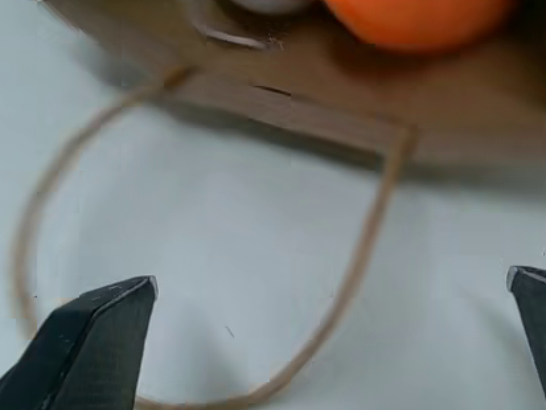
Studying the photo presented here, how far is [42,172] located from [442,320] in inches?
5.25

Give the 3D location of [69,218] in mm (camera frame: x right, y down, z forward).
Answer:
(-63, 4, 163)

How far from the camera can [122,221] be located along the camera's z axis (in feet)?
0.535

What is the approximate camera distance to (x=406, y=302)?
139 millimetres

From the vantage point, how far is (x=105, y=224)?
16.2cm

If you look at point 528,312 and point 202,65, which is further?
point 202,65

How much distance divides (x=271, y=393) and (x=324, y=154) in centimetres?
8.1

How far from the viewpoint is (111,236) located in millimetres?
159

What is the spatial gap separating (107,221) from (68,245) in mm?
14

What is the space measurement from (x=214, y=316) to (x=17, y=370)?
0.261 ft

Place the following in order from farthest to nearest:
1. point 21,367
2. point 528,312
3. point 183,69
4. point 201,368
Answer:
point 183,69 > point 201,368 > point 528,312 > point 21,367

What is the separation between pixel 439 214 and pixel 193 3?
0.124m

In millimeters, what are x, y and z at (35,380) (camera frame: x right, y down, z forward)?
(-29, 22, 64)

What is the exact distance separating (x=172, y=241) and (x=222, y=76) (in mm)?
66

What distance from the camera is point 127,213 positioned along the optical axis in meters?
0.165

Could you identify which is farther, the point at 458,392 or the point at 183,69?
the point at 183,69

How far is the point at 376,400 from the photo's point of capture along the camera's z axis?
12.6 centimetres

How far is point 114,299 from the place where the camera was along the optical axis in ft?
0.274

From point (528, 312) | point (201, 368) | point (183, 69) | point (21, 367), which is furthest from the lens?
point (183, 69)

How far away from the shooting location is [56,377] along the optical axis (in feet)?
0.209

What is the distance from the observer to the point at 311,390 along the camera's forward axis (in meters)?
0.129

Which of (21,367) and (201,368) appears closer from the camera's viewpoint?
(21,367)

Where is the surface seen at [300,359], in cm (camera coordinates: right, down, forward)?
(0.7, 4.0, 13.3)
